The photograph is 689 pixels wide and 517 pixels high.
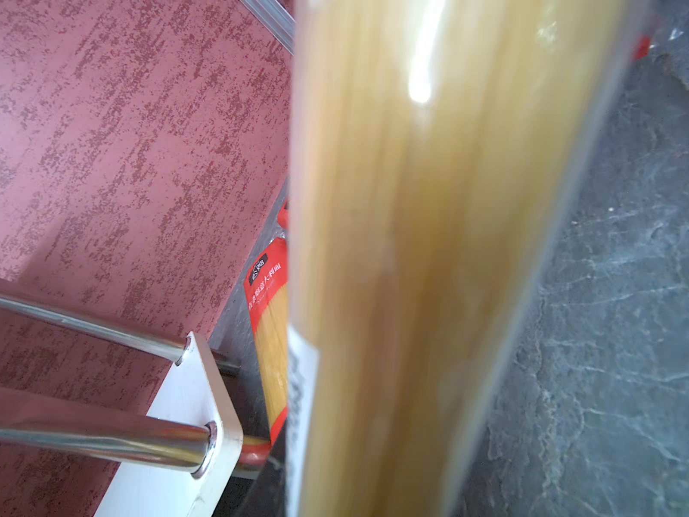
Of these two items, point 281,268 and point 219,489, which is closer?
point 219,489

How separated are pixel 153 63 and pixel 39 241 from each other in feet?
0.951

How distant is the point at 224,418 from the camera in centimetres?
19.8

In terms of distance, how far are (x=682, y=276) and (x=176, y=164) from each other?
552 millimetres

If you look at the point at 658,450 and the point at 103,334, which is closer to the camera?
the point at 658,450

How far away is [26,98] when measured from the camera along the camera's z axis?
1.183 ft

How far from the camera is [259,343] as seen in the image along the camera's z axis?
27.5 cm

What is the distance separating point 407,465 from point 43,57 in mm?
585

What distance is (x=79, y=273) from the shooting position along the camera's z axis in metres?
0.401

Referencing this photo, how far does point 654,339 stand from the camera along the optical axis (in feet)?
0.365

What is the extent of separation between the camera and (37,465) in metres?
0.388

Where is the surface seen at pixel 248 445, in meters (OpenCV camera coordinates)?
(-0.067, 0.121, 0.201)

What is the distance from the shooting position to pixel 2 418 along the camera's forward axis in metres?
0.129

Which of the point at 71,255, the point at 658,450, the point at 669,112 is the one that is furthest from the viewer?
the point at 71,255

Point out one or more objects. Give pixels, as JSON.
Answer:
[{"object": "pack", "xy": [419, 268]}]

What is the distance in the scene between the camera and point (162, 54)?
0.446 meters

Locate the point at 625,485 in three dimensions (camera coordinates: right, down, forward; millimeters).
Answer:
(96, 72, 102)
